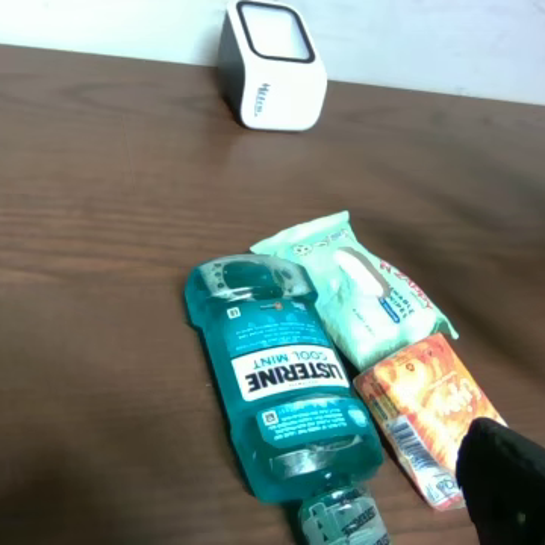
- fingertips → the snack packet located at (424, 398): 17.5 cm
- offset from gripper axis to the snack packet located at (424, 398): right: 9.9 cm and down: 8.7 cm
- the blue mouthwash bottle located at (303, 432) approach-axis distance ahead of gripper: 8.9 cm
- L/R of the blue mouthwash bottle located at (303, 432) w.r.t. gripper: right
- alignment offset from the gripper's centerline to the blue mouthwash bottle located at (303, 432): right: 3.6 cm and down: 8.2 cm
